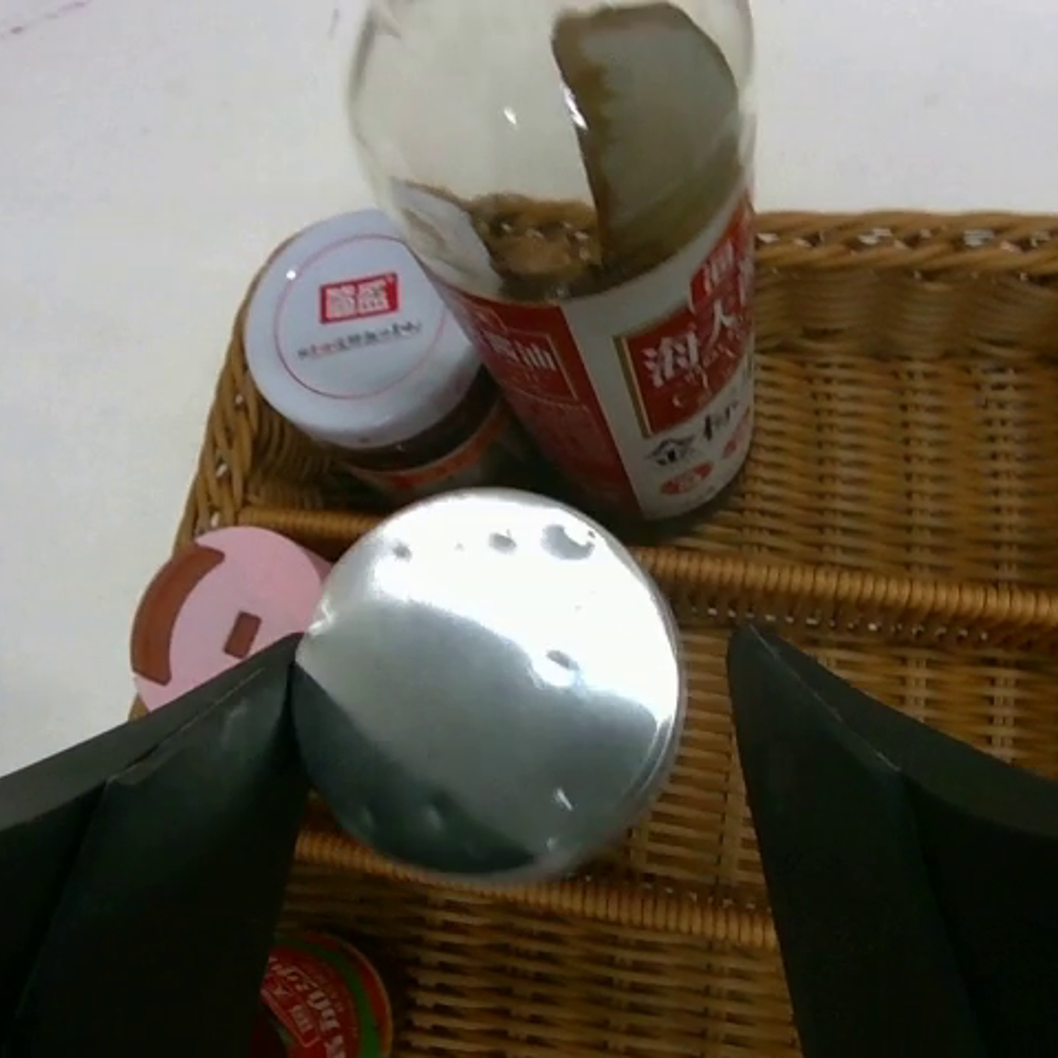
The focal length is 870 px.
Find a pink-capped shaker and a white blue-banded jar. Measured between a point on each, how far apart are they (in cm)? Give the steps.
Pink-capped shaker: pixel (210, 629), depth ~ 18.5 cm
White blue-banded jar: pixel (358, 331), depth ~ 21.2 cm
Gap in the image plane ~ 7.4 cm
Depth gap = 21.2 - 18.5 = 2.7 cm
Straight-line distance = sqrt(gap in the image plane**2 + depth gap**2) = sqrt(7.4**2 + 2.7**2) = 7.9 cm
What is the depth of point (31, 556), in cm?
33.8
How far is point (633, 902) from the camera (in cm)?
20.5
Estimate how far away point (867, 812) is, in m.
0.085
